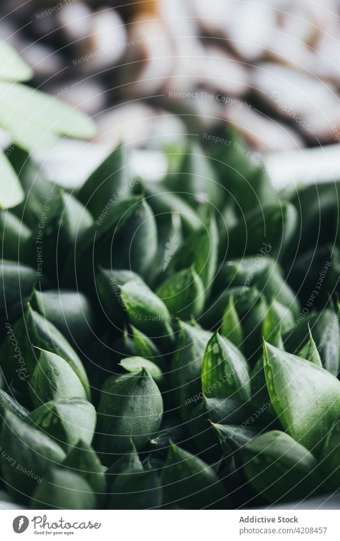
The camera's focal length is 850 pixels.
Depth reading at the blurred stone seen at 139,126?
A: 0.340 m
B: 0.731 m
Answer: A: 0.340 m
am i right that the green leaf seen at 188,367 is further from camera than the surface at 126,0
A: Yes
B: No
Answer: B: No
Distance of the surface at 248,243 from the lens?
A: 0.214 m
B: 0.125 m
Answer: A: 0.214 m
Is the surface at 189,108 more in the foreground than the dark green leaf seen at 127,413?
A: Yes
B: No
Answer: B: No
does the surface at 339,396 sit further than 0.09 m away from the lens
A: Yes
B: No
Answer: A: Yes
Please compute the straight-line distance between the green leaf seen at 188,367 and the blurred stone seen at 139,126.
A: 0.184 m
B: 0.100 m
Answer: A: 0.184 m
